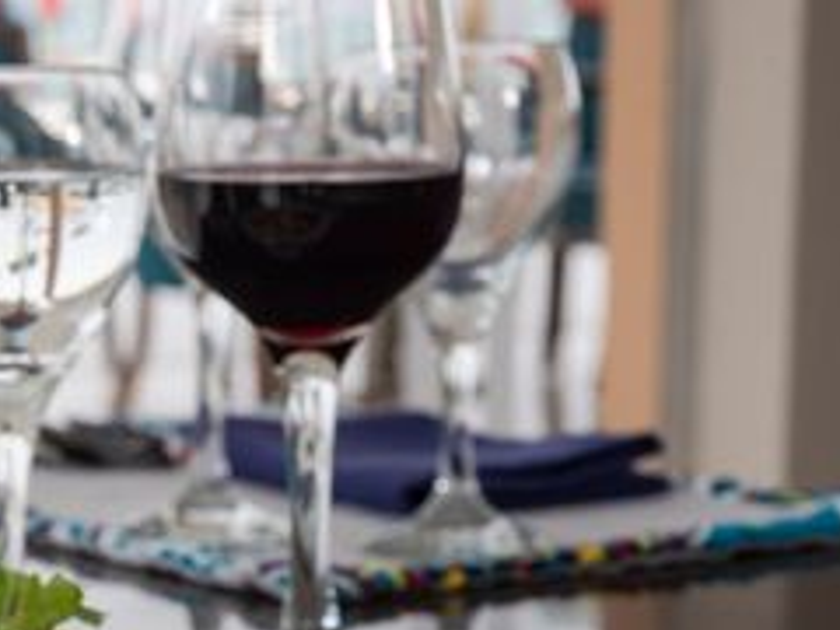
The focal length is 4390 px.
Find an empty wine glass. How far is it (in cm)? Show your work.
Position in the image: (484, 274)
Edges: (439, 561), (526, 43)
Span in the image = sqrt((526 - 439)^2 + (561 - 43)^2) = 525 px
True span ≈ 18.3 cm
Distance = focal length * true span / span in the image = 4390 * 18.3 / 525 = 153.0 cm
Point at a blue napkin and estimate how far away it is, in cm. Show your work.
Position in the image: (411, 463)
Edges: (225, 446), (666, 481)
Span in the image = sqrt((666 - 225)^2 + (481 - 446)^2) = 442 px
True span ≈ 16.6 cm
Distance = focal length * true span / span in the image = 4390 * 16.6 / 442 = 164.9 cm
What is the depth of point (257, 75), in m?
1.21
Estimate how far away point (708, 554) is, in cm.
155.5
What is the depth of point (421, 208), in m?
1.18
